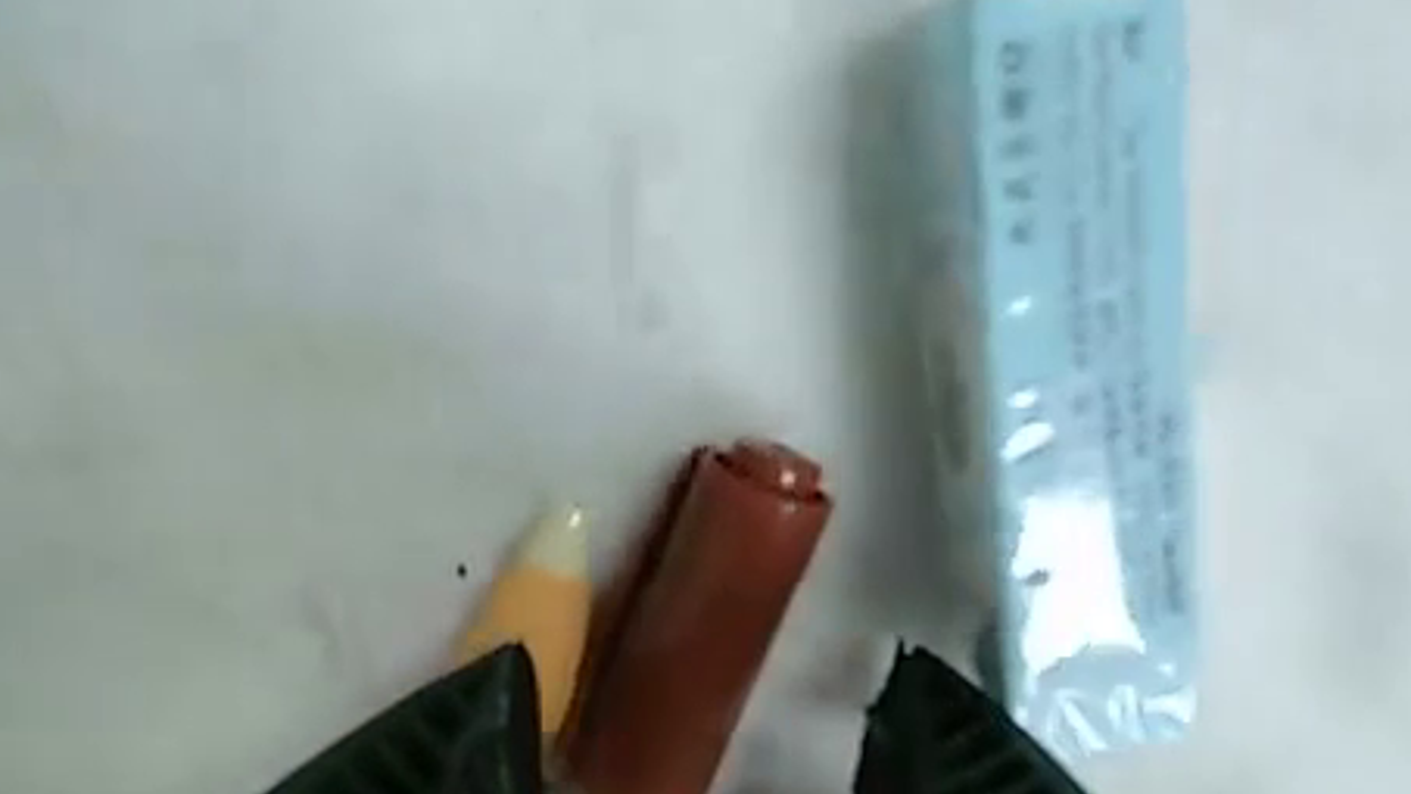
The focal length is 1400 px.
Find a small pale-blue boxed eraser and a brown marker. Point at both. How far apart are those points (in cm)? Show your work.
Small pale-blue boxed eraser: pixel (1051, 79), depth ≈ 12.4 cm
Brown marker: pixel (693, 618), depth ≈ 13.8 cm
Gap across the image ≈ 5.7 cm
Depth gap = 13.8 − 12.4 = 1.4 cm
Straight-line distance = √(gap across the image² + depth gap²) = √(5.7² + 1.4²) = 5.9 cm
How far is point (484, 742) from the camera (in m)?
0.121
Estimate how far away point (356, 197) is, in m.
0.134
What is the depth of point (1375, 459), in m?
0.137
